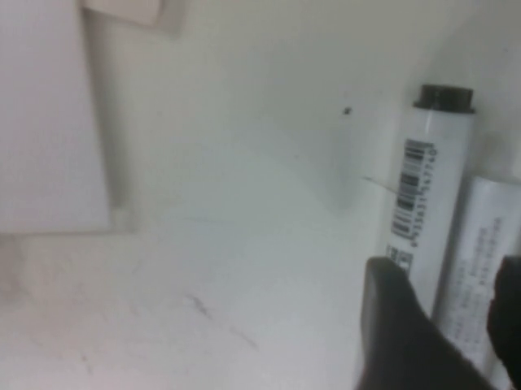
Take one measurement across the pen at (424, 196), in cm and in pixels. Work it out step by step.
Physical span ≈ 1.6 cm
Edge pixels: (396, 190), (456, 203)
Span in the image = √((456 - 396)² + (203 - 190)²) = 61 px
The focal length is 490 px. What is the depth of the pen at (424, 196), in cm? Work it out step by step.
Distance = focal length × physical span / span in the image = 490 × 1.6 / 61 = 12.9 cm
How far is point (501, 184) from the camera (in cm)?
13.0
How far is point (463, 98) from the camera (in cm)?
12.2
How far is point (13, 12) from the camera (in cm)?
11.6
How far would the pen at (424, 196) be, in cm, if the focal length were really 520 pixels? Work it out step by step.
Distance = focal length × physical span / span in the image = 520 × 1.6 / 61 = 13.6 cm
